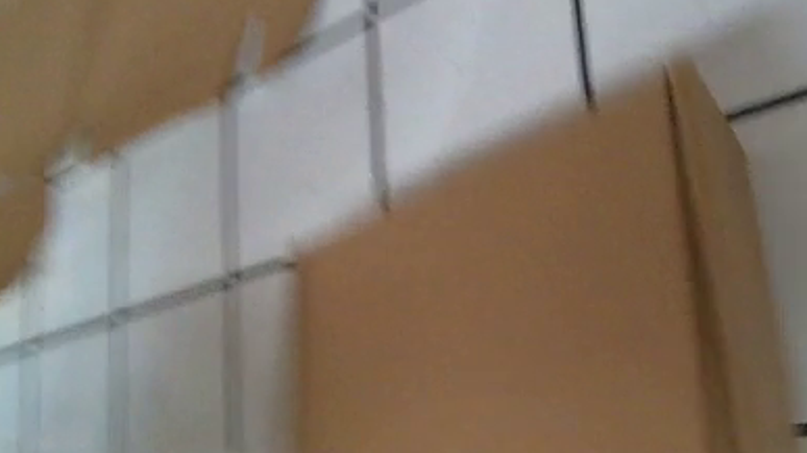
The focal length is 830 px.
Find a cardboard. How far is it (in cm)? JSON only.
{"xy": [547, 441], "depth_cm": 20.8}
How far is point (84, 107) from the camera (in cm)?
50.3
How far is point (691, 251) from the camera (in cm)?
20.0
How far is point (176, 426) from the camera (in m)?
0.42
